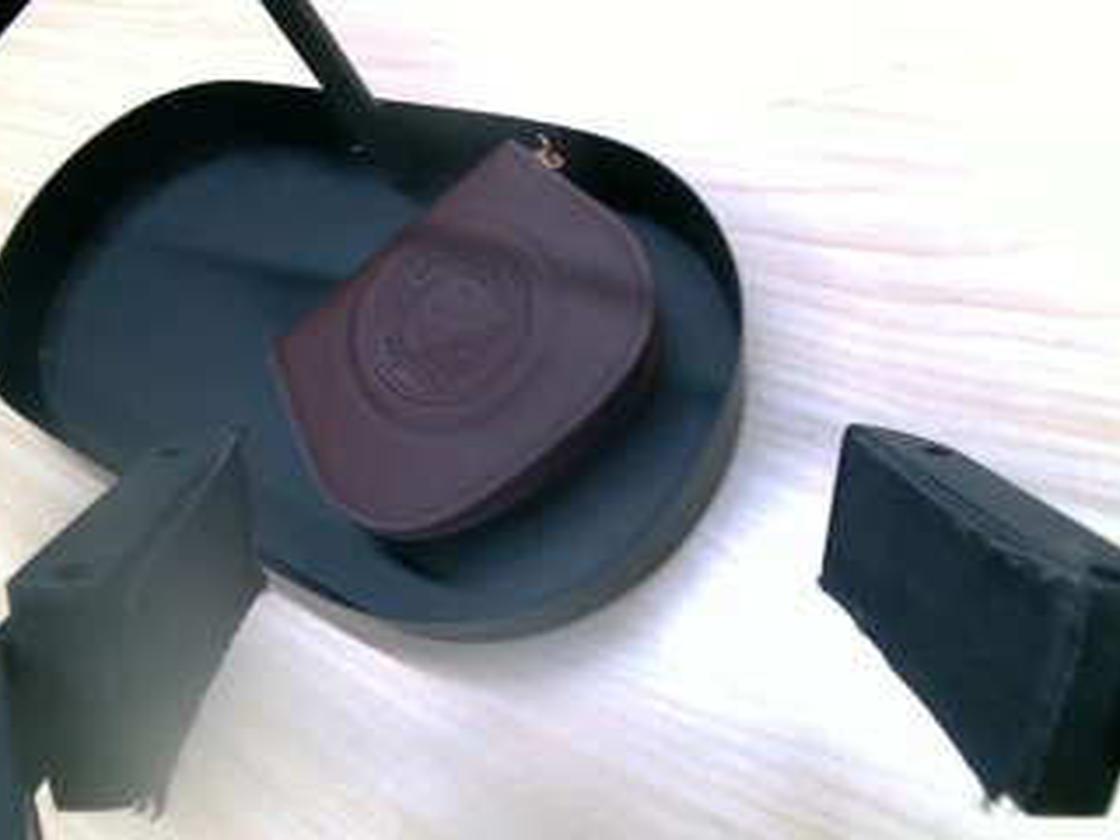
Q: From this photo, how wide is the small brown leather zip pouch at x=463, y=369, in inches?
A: 4.2 inches.
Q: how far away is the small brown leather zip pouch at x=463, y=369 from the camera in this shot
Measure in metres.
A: 0.199 metres.
